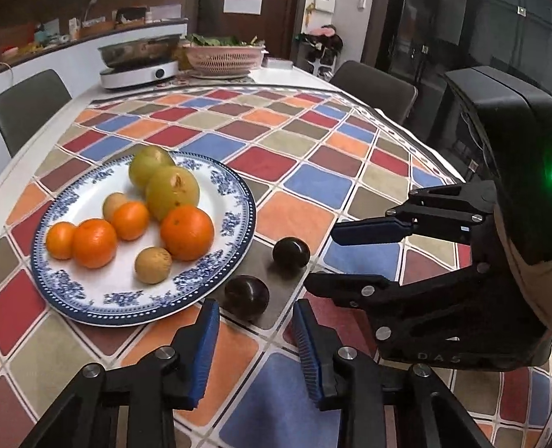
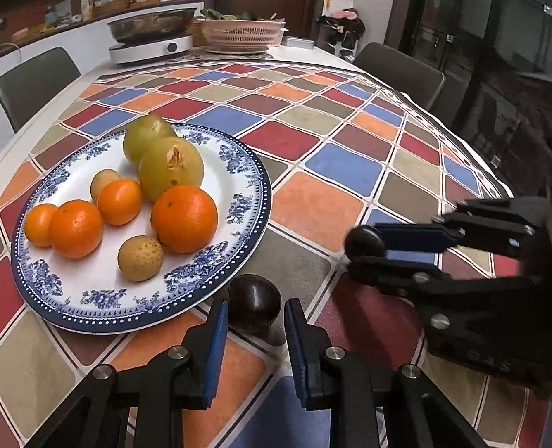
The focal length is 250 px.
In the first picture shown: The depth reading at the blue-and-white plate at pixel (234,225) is 8.2 in.
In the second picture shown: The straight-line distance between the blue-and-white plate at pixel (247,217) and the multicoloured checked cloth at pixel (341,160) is 5.5 in.
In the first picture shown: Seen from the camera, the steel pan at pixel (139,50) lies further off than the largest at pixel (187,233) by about 12.6 in.
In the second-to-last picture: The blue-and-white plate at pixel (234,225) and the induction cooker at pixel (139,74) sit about 24.0 in from each other.
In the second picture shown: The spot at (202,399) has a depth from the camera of 2.4 in.
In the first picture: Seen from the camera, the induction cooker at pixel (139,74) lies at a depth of 20.7 in.
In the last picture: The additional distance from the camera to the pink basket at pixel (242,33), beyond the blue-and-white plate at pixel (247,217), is 13.6 in.
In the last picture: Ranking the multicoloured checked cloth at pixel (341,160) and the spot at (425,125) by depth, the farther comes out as the spot at (425,125).
